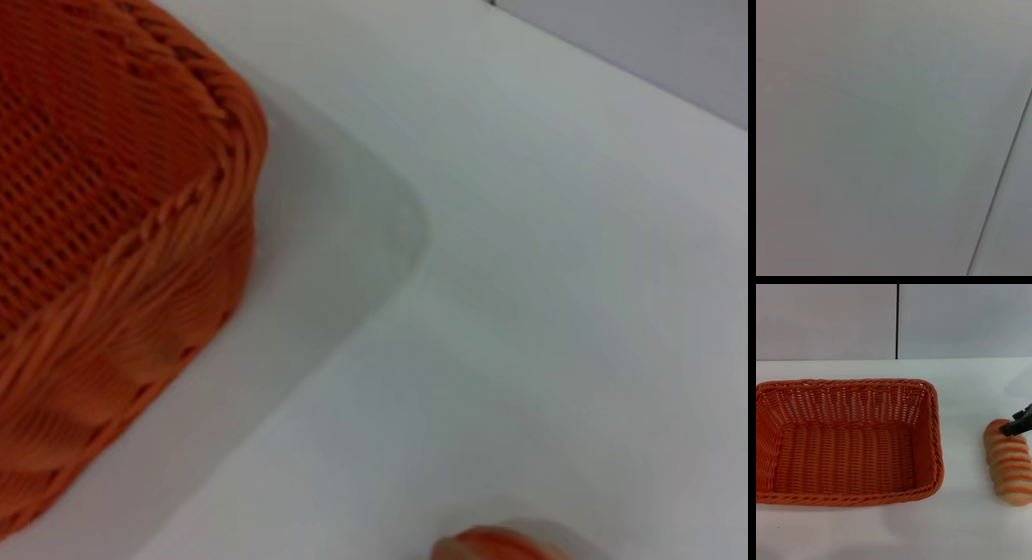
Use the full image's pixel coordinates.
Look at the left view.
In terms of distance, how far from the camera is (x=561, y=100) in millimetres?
301

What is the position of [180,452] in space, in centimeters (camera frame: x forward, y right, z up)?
(26.0, -7.0, -6.2)

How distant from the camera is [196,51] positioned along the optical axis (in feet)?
0.758

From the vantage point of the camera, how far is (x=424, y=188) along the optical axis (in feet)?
0.963

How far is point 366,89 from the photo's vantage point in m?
0.325

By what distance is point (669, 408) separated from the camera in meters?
0.236

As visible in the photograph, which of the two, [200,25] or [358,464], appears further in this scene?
[200,25]

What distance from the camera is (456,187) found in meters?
0.291

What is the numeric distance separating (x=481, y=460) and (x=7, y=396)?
143mm

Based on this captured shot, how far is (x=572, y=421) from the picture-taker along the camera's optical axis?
0.239 m

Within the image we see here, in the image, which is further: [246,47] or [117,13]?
[246,47]

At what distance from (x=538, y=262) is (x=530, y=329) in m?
0.028

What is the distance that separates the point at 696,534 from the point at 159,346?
178 millimetres

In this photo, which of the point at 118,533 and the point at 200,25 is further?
the point at 200,25

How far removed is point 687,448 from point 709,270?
0.215 ft

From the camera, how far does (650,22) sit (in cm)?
27.8

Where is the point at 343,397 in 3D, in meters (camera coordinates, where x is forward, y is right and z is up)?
(0.258, -0.011, -0.042)
